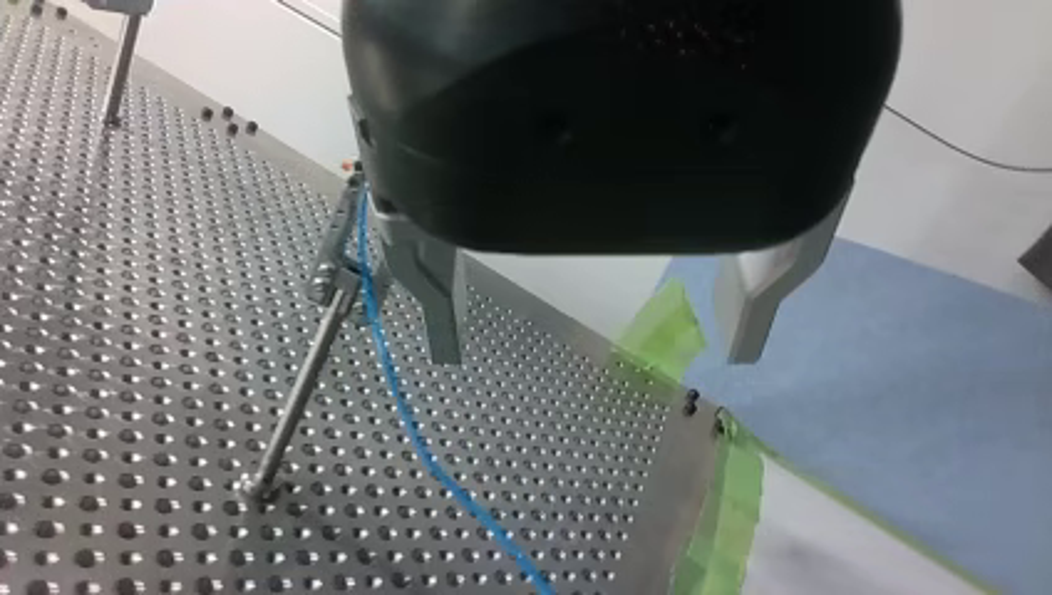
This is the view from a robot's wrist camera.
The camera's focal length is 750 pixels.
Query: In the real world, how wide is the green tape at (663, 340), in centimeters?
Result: Approximately 6.7 cm.
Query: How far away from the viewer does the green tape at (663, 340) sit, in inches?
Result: Approximately 28.3 in.
